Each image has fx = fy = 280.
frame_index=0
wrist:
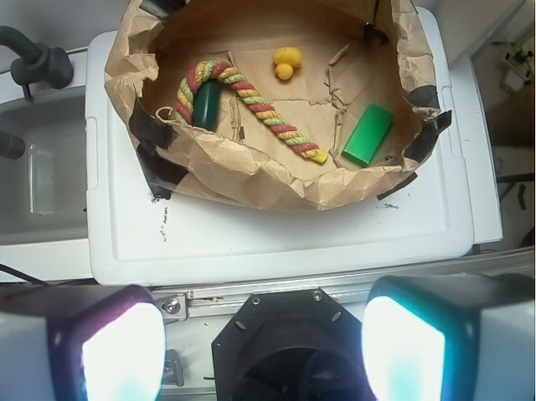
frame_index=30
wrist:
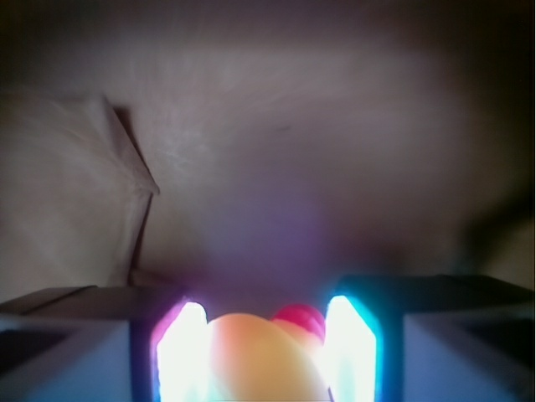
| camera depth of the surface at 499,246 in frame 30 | 80 millimetres. |
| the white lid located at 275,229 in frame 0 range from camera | 289 millimetres. |
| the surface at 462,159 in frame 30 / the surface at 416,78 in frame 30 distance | 27 millimetres. |
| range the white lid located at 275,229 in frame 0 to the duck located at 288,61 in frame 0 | 177 millimetres. |
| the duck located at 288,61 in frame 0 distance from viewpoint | 287 millimetres. |
